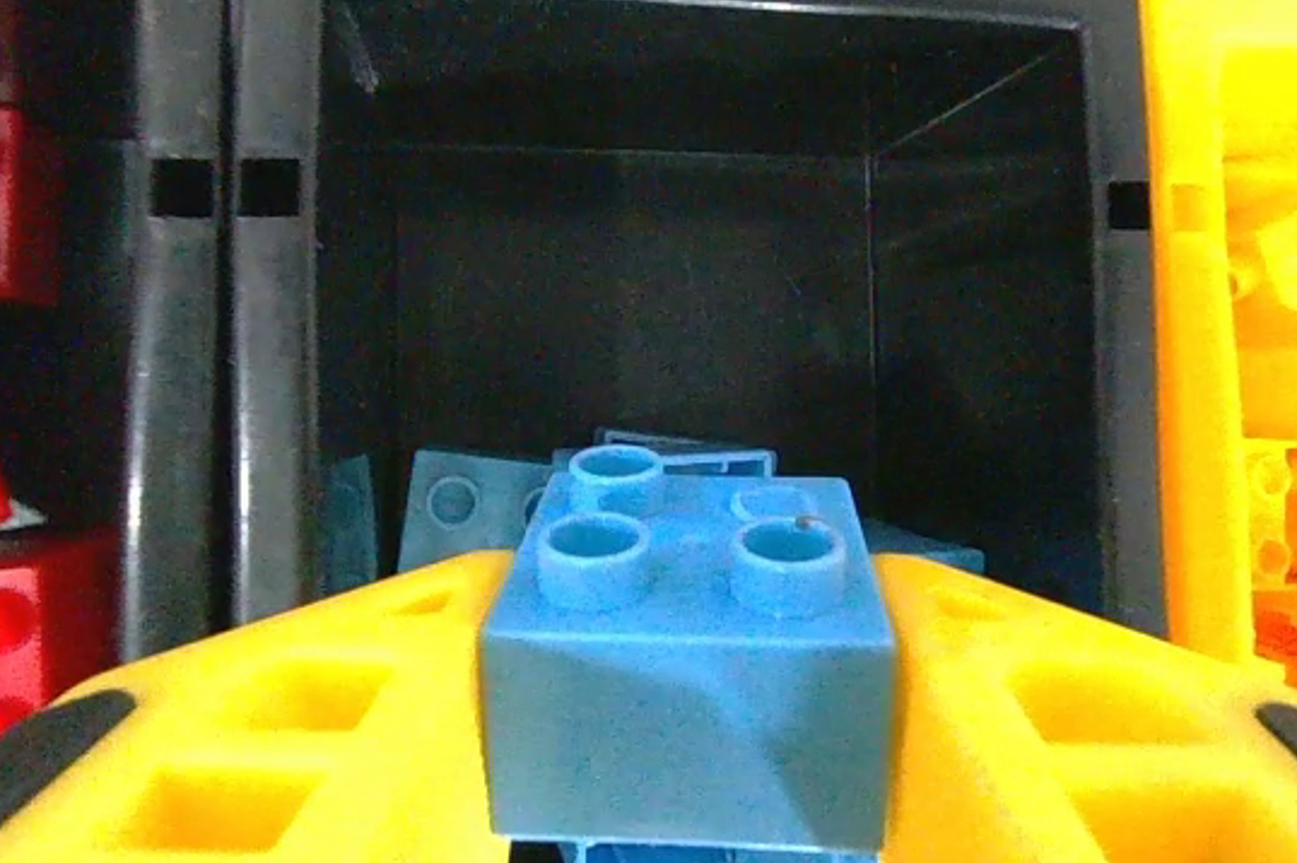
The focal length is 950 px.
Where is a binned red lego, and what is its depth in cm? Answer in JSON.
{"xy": [15, 608], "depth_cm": 13.2}
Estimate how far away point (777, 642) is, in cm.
7.2
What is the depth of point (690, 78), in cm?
14.8
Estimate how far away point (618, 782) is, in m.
0.08
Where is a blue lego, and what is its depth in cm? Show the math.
Position in the image: (690, 644)
Endpoints: (480, 639), (895, 655)
Span in pixels = √((895 − 480)² + (655 − 639)²) = 415 px
Actual span ≈ 3.2 cm
Distance from the camera = focal length × actual span ÷ span in pixels = 950 × 3.2 ÷ 415 = 7.3 cm
